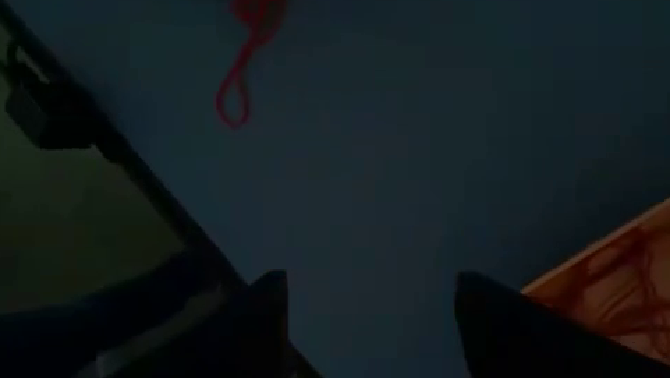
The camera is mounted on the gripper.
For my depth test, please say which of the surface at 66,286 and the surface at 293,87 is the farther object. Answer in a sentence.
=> The surface at 66,286 is further away.
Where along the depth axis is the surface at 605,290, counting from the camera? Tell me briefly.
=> Roughly 22.5 centimetres.
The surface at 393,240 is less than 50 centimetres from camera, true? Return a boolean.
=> True
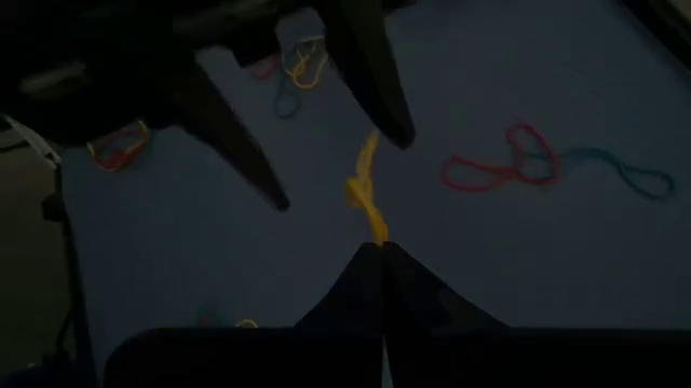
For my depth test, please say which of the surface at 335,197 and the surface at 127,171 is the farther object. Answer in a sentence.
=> The surface at 127,171 is further away.
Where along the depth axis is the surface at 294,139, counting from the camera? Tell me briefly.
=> Roughly 42.3 centimetres.
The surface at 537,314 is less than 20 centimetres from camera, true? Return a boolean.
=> False
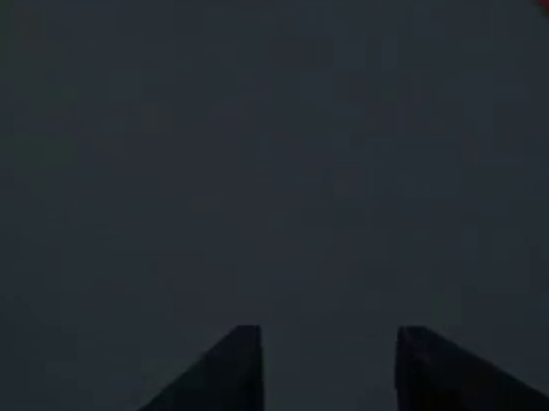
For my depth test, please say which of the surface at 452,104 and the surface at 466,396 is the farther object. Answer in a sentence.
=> The surface at 452,104 is further away.
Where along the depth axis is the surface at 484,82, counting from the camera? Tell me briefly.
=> Roughly 23.7 centimetres.
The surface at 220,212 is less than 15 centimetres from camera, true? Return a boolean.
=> False
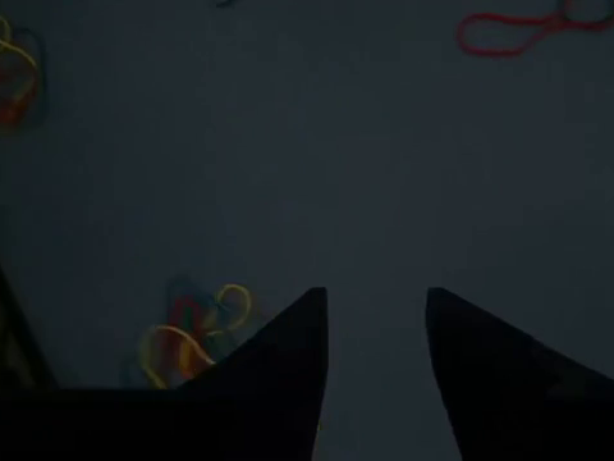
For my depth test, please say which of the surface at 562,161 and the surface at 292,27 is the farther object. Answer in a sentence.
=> The surface at 292,27 is further away.
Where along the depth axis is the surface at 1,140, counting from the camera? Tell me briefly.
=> Roughly 41.6 centimetres.
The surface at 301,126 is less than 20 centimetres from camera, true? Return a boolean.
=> False
